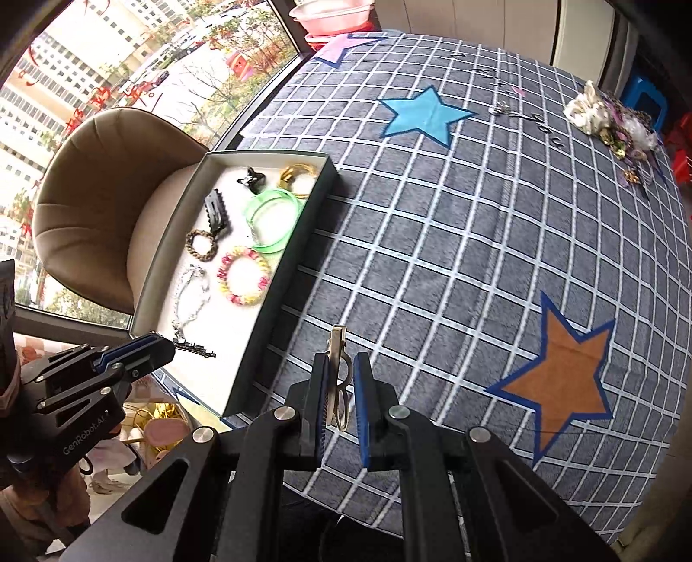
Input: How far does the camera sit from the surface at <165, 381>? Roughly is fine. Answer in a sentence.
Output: In camera coordinates, the surface at <165, 381> has a depth of 29 centimetres.
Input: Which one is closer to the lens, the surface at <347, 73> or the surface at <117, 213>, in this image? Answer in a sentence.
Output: Of the surface at <347, 73> and the surface at <117, 213>, nearest the camera position is the surface at <347, 73>.
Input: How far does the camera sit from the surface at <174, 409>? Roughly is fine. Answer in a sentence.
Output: From the lens, the surface at <174, 409> is about 91 centimetres away.
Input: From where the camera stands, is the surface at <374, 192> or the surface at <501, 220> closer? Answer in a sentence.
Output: Looking at the surface at <374, 192> and the surface at <501, 220>, what sits nearer the lens is the surface at <501, 220>.
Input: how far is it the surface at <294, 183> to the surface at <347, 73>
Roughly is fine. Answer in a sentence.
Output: The surface at <347, 73> lies at a distance from the surface at <294, 183> of about 25 centimetres.
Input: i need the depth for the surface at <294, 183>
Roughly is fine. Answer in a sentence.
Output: The range from the camera to the surface at <294, 183> is 29 centimetres.
